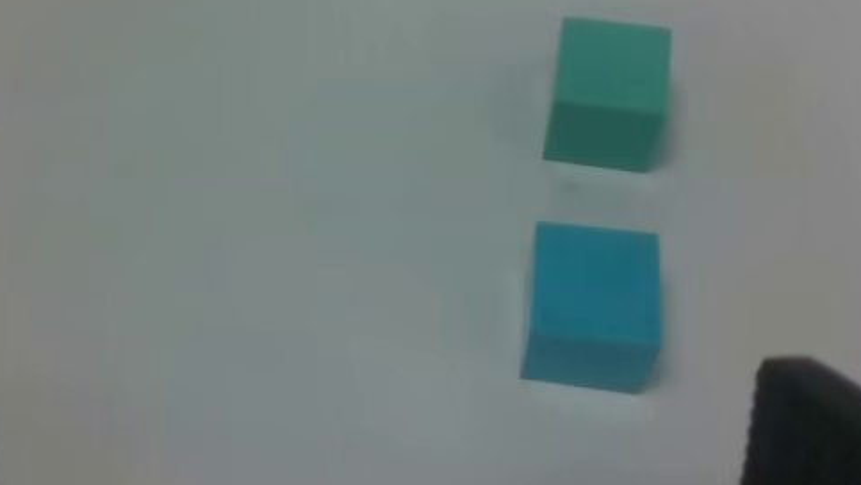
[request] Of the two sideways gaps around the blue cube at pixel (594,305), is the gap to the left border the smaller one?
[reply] no
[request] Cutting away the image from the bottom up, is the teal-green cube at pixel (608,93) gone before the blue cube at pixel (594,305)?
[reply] no
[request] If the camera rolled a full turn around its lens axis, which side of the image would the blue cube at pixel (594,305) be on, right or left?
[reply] right
